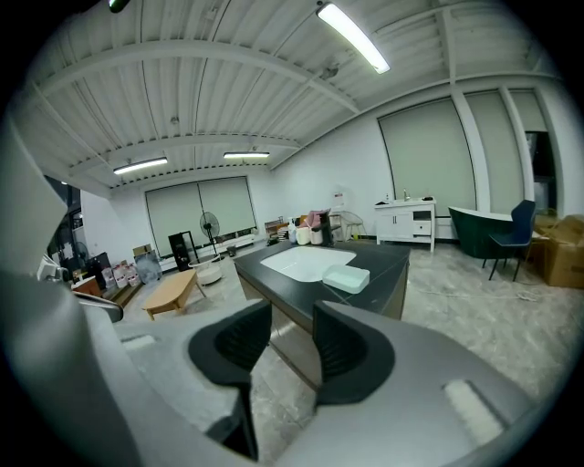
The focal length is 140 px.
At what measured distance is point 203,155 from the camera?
9.907ft

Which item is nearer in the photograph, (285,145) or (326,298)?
(326,298)

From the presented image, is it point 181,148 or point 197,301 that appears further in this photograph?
point 181,148

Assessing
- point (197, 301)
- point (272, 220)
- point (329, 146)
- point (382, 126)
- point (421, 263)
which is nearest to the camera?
point (421, 263)

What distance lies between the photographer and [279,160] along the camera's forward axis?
4559mm

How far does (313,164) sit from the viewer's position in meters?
3.703

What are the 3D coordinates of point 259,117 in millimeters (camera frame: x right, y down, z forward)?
(-673, -2293, 2184)

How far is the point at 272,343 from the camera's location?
730 millimetres

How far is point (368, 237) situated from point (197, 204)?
16.642ft

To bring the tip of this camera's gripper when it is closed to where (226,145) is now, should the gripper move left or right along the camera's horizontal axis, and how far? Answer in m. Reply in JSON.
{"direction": "left", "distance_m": 1.691}

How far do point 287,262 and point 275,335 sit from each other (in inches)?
15.19

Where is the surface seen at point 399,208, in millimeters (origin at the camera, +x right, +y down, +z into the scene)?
(1750, -426, 1950)

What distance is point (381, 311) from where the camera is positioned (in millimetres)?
231

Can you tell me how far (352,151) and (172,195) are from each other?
5.300 metres

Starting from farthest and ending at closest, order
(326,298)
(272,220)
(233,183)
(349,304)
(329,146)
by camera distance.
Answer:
(272,220) > (233,183) > (329,146) > (326,298) > (349,304)

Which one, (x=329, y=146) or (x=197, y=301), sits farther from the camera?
(x=329, y=146)

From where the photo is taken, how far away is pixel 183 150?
2.461 meters

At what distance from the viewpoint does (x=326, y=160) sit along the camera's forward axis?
335.5 centimetres

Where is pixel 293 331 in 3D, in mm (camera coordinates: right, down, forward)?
(-2, 309, 383)

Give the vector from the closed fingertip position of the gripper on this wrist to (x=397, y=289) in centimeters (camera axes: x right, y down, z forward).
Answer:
(28.5, 9.7, 19.9)

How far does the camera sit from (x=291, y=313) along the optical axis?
13.39 inches

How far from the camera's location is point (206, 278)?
218.3 centimetres

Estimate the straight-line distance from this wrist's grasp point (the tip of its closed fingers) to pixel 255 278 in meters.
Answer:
0.445

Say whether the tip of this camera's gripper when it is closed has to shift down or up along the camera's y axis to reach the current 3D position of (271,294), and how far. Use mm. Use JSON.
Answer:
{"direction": "down", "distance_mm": 139}

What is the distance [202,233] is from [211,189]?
1535 mm

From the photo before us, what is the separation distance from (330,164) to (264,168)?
288.5 cm

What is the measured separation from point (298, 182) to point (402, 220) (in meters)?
3.239
